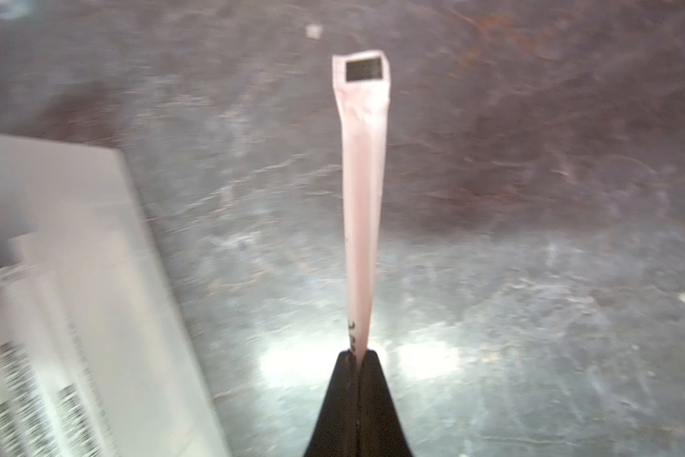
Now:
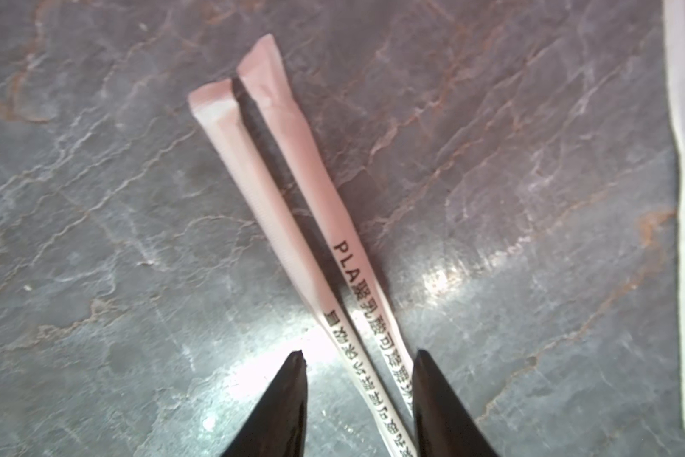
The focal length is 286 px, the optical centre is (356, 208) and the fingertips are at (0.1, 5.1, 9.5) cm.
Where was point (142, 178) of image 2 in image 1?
[592, 116]
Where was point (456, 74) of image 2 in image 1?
out of view
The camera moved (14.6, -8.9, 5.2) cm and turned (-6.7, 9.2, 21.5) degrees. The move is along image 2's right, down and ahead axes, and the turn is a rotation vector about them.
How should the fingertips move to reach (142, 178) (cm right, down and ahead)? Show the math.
Match in image 1: (592, 116)
Lens distortion: small
Corrected for the turn = (592, 116) rotated by (6.7, -9.2, -21.5) degrees = (483, 19)
Disparity in x = 483 - 142 = 341 px
Pixels from centre = 483 - 356 = 127 px
Depth = (focal length · move right - pixels from centre · move ahead) / disparity = (286 · 14.6 - 127 · 5.2) / 341 = (4175.6 - 660.4) / 341 = 3515.2 / 341 = 10.3 cm
Right of the camera = (x - centre x) · depth / focal length = (142 - 356) · 10.3 / 286 = -7.7 cm
Down from the camera = (y - centre y) · depth / focal length = (178 - 208) · 10.3 / 286 = -1.1 cm
Offset = (right, down, depth) - fingertips = (-7.7, -1.1, 10.3) - (0.1, 5.1, 9.5) = (-7.8, -6.2, 0.8) cm
Would closing now pinch that exact spot? no
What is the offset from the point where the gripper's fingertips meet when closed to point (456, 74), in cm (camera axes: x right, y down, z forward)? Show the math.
Match in image 1: out of view, so can't triangulate
Estimated depth ≈ 9.7 cm
Right of the camera ≈ 3.4 cm
Down from the camera ≈ -4.2 cm
Offset = (right, down, depth) - fingertips = (3.4, -4.2, 9.7) - (0.1, 5.1, 9.5) = (3.3, -9.3, 0.2) cm
Would closing now pinch that exact spot? no
